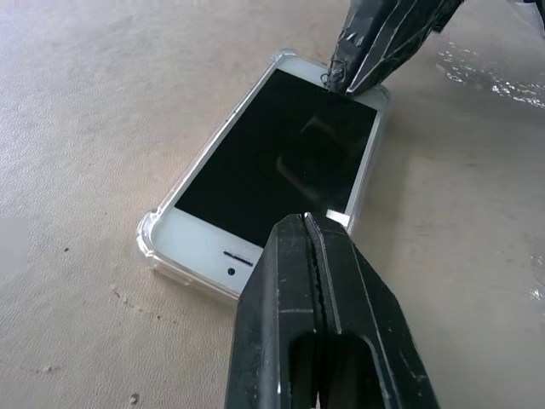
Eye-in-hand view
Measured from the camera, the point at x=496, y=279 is 120 millimeters away.
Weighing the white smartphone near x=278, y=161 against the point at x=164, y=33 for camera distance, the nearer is the white smartphone near x=278, y=161.
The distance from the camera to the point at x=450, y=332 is 105 millimeters.
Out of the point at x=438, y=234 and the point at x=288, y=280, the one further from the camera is the point at x=438, y=234.
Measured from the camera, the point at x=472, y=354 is 102 millimeters away.
